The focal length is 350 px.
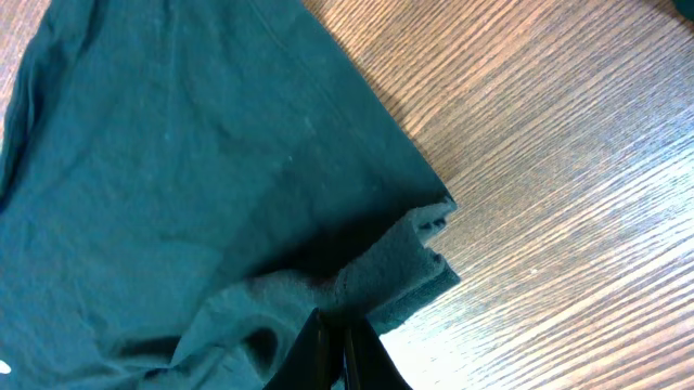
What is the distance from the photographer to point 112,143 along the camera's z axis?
236 millimetres

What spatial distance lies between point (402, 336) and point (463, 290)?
4.7 cm

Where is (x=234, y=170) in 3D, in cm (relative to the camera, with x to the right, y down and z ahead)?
(-6.7, -1.4, 21.5)

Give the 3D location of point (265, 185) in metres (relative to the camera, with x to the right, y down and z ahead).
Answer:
(-0.047, -0.005, 0.212)

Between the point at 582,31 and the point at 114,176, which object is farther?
the point at 114,176

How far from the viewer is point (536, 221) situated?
17.8cm

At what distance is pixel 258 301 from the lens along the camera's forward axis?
0.212 metres

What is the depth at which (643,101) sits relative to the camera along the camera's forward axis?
15.5cm

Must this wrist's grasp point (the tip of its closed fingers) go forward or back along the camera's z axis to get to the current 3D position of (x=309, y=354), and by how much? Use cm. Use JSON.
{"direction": "back", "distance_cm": 2.9}

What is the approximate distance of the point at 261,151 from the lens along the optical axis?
0.207 meters

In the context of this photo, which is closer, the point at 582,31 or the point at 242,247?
the point at 582,31

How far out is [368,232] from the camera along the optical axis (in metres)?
0.199

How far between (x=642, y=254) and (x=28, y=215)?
40.1 centimetres

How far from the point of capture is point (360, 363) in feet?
0.206

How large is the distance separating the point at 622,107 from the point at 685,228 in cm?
6.3

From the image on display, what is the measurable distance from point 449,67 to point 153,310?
0.842 ft

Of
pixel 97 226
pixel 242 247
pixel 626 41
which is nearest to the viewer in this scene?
pixel 626 41

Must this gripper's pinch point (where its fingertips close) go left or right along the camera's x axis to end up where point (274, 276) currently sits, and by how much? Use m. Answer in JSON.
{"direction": "left", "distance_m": 0.042}

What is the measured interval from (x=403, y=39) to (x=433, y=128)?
0.047m

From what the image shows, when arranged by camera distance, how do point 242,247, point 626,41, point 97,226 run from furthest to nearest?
point 97,226, point 242,247, point 626,41

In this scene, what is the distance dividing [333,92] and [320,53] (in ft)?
0.071

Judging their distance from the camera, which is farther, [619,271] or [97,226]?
[97,226]

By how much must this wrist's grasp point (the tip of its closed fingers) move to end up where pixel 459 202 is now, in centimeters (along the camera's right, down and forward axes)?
(6.1, -3.1, 9.1)

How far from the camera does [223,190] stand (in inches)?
8.67

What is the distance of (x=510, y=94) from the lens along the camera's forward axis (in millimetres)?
169

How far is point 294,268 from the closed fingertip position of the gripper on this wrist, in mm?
126

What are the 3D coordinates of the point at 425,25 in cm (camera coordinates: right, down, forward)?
(4.0, -8.3, 17.2)
